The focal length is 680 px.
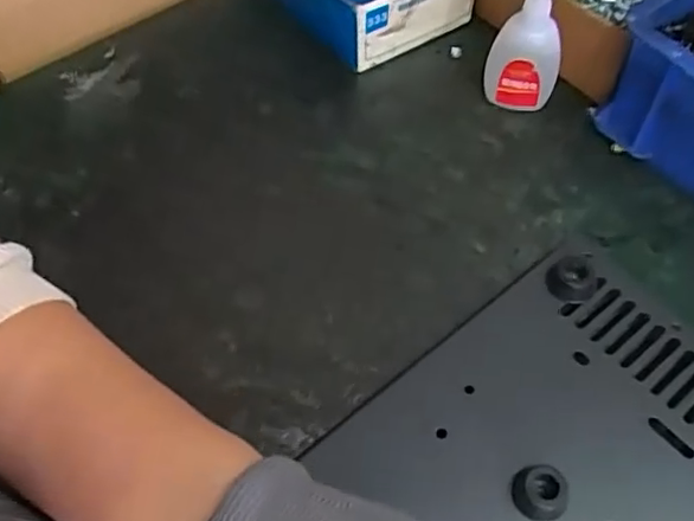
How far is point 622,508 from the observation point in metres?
0.300

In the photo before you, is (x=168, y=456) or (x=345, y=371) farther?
(x=345, y=371)

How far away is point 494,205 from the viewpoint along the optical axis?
419 millimetres

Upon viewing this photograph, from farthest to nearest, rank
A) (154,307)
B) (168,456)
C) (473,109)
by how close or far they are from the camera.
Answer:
(473,109) > (154,307) > (168,456)

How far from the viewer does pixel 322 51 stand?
19.38 inches

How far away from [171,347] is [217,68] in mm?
220

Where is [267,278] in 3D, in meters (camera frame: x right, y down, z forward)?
(-0.045, 0.011, 0.391)

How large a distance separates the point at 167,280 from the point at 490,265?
0.184 meters

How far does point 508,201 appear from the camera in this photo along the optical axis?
42.1 centimetres

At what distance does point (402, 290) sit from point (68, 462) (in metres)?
0.194

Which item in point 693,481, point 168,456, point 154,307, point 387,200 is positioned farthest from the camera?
point 387,200

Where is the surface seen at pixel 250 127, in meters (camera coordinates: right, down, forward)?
(-0.063, -0.087, 0.461)

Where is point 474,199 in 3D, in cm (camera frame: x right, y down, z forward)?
(7.9, -3.7, 42.4)

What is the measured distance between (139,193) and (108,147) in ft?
0.150

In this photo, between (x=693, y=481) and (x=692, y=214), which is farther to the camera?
(x=692, y=214)

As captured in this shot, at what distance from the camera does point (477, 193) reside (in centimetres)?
42.6

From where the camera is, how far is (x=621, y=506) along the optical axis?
30.1cm

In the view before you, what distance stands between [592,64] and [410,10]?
125 mm

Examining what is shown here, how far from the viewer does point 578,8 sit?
0.434 m

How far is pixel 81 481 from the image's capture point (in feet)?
0.808

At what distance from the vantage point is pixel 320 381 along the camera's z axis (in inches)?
13.99

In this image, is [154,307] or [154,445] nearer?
[154,445]

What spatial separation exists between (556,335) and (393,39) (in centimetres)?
24.0
